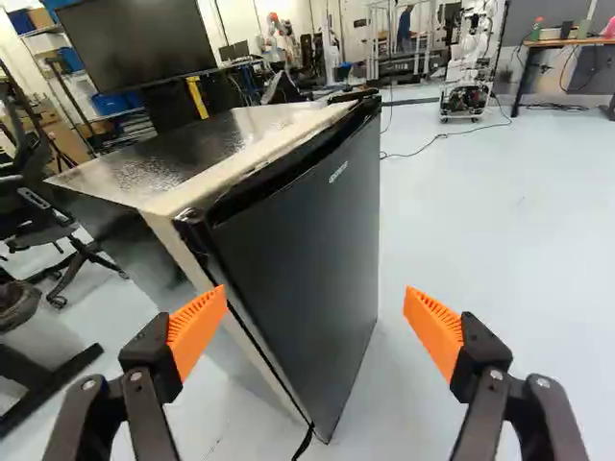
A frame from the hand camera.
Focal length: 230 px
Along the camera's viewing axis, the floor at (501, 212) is 1.36 m out.
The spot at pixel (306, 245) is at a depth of 0.32 m.
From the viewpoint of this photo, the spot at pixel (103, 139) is 3.45 m away.
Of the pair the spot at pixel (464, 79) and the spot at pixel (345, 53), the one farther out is the spot at pixel (345, 53).
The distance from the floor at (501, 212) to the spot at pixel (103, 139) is 5.06 m.
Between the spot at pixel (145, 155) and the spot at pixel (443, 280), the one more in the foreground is the spot at pixel (145, 155).
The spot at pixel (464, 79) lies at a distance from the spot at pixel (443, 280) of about 2.68 m.
